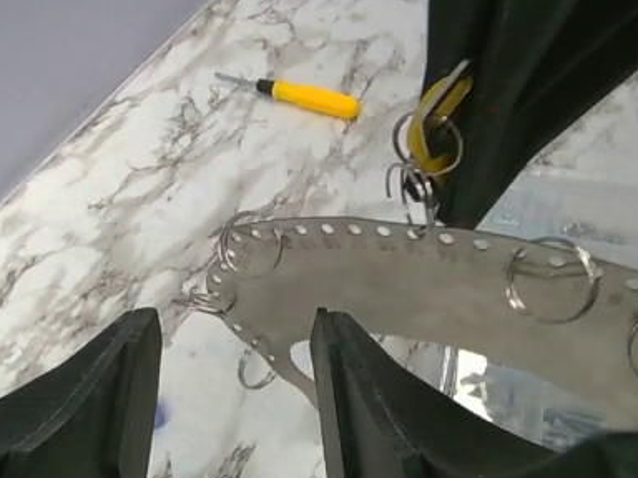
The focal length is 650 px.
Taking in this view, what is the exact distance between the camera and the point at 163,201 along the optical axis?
0.551 m

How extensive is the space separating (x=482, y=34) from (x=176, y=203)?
41.7 cm

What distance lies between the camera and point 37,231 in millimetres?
548

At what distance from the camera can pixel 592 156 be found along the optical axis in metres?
0.531

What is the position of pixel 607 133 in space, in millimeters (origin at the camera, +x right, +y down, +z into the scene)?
(231, -85, 543)

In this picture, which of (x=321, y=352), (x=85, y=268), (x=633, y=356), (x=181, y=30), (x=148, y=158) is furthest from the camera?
(x=181, y=30)

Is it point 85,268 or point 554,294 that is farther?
point 85,268

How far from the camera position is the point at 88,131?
0.614 meters

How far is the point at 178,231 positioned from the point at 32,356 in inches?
5.87

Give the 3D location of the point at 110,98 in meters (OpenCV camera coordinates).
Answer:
(-0.210, -0.141, 0.639)

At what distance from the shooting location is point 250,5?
0.703 m

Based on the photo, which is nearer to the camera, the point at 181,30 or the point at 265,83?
the point at 265,83

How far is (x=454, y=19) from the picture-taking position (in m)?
0.161

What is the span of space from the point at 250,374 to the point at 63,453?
37.8cm

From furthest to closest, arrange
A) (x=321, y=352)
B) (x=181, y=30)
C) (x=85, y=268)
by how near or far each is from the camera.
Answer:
(x=181, y=30), (x=85, y=268), (x=321, y=352)

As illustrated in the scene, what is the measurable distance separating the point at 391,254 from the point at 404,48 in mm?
495

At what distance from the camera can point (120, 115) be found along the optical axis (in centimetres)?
62.3

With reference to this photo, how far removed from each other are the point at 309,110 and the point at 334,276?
17.17 inches

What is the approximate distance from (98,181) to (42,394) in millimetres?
514

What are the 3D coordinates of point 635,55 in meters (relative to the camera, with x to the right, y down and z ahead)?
(0.085, -0.049, 0.181)

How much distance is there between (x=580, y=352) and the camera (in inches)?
6.80

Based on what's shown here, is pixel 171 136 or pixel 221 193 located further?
pixel 171 136

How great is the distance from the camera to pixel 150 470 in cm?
41.6
